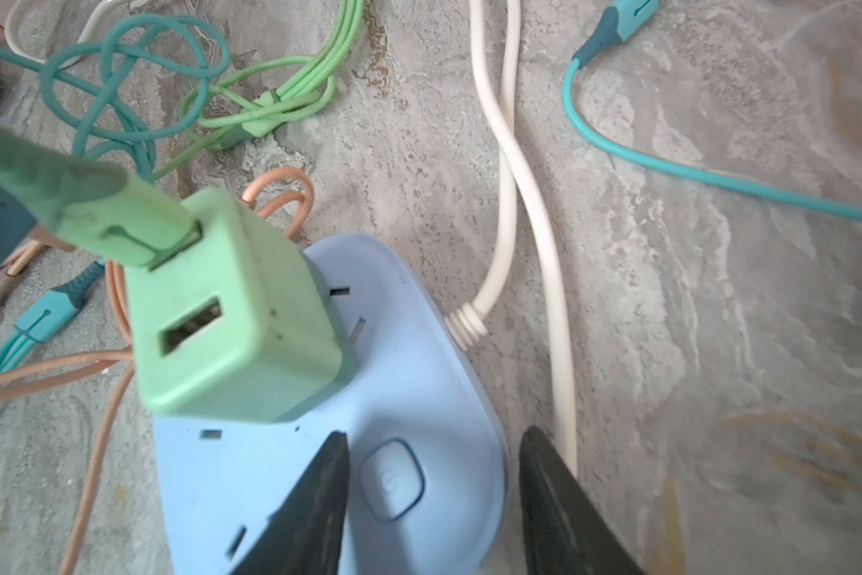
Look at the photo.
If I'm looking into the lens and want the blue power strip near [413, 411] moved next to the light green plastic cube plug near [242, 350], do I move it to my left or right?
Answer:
right
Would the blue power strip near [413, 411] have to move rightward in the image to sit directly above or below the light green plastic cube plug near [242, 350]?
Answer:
no
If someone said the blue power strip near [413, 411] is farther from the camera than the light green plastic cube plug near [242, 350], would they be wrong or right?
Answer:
right
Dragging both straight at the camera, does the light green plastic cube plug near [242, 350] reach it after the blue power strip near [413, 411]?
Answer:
no
